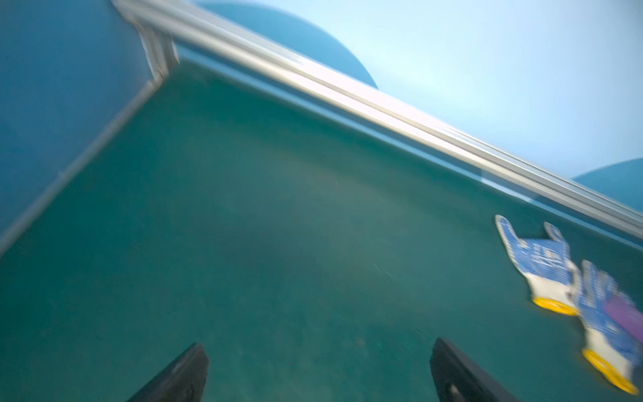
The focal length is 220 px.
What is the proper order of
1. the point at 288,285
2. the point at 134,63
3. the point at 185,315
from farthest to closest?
the point at 134,63 → the point at 288,285 → the point at 185,315

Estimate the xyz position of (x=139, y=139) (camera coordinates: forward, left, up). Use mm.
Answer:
(297, 236, 95)

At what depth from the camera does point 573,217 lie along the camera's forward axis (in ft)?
1.605

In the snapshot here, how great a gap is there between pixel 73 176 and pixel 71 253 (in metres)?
0.089

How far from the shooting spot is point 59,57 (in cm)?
25.5

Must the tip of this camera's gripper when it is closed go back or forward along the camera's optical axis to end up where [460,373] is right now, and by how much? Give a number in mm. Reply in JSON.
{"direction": "back", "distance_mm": 22}

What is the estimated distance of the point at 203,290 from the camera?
0.241 m

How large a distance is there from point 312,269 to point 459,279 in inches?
9.32

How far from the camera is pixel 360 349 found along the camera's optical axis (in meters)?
0.261

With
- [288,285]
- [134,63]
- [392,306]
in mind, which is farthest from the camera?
[134,63]

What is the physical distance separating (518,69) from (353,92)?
9.28 inches

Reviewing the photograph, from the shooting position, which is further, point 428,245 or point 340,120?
point 340,120

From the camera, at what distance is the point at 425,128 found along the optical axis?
0.353 m

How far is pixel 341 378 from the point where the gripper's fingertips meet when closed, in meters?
0.187

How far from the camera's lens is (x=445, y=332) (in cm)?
30.1

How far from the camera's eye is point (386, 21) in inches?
11.86

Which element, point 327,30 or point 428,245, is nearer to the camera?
point 327,30

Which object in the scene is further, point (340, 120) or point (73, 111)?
point (340, 120)

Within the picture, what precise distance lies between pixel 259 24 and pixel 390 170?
0.972 feet

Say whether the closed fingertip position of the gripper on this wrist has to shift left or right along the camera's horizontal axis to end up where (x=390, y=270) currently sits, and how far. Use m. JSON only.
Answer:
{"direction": "right", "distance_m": 0.103}

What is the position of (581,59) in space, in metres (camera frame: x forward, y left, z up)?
(0.304, -0.355, 0.198)

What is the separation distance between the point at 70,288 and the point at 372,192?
375 mm

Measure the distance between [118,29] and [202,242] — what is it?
29.8 cm

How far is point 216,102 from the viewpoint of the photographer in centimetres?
36.3

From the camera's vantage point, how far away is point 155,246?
0.247m

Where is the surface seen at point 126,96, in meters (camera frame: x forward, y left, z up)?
(0.321, 0.273, 0.159)

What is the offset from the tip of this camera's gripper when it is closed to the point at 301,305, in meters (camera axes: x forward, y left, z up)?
(0.169, 0.019, -0.047)
